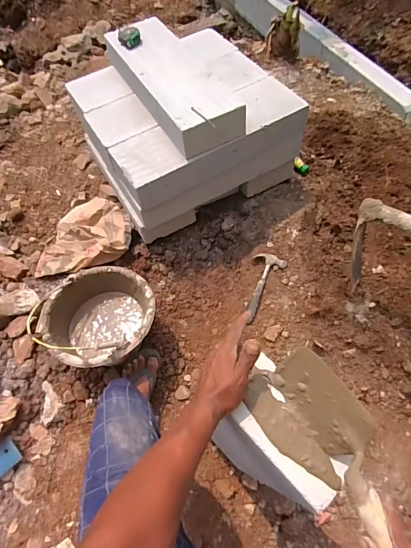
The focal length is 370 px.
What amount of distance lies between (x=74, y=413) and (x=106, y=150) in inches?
31.90

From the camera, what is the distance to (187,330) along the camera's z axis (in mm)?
1220

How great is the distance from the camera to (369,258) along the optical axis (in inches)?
56.64

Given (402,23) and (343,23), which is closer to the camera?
(402,23)

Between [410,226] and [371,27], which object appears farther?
[371,27]

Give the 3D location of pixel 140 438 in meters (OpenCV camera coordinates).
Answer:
(-0.100, 0.254, 0.573)

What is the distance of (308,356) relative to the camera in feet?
1.66

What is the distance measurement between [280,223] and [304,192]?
0.18 meters

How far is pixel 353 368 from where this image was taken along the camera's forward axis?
1.22 m

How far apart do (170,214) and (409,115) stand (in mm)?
1344

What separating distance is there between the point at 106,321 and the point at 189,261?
1.197 feet

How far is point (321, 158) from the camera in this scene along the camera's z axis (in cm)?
153.9

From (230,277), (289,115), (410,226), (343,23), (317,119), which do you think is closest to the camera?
(410,226)

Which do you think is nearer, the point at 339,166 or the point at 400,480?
the point at 400,480

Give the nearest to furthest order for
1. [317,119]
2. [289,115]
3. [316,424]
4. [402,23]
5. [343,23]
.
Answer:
[316,424] → [289,115] → [317,119] → [402,23] → [343,23]

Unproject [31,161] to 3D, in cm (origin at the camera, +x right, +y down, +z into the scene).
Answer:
(-78.8, -50.8, 168.1)

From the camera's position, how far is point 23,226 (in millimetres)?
1480

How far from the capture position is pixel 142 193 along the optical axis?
3.558ft

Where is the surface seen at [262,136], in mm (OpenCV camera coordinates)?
(182, -438, 1182)

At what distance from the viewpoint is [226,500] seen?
1056 mm

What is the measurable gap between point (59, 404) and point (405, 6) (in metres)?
2.77

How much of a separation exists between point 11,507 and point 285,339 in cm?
92.9

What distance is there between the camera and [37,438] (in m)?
1.09
